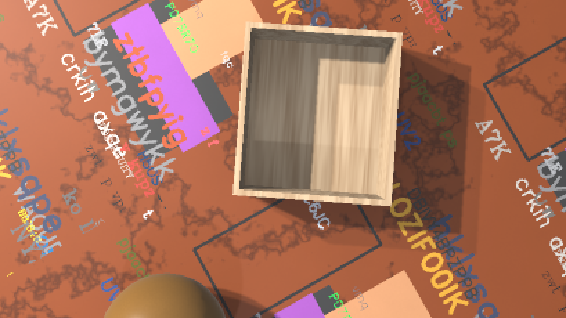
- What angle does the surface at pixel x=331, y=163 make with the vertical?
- 90°
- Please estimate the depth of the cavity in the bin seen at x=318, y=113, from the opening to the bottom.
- 3.1 cm
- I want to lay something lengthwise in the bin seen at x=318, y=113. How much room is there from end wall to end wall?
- 7.2 cm
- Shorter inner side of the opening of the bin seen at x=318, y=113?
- 6.5 cm
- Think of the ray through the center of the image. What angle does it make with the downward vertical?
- 2°
